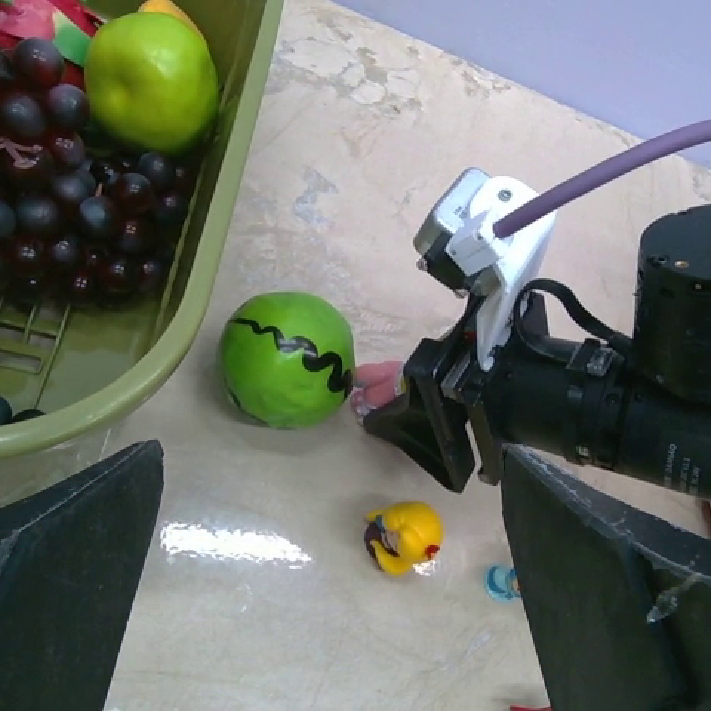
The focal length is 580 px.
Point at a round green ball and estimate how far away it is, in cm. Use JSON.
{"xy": [286, 344], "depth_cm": 30.6}
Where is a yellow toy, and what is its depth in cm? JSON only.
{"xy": [405, 532], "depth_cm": 31.8}
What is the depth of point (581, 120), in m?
0.69
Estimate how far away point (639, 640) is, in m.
0.07
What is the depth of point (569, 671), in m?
0.10
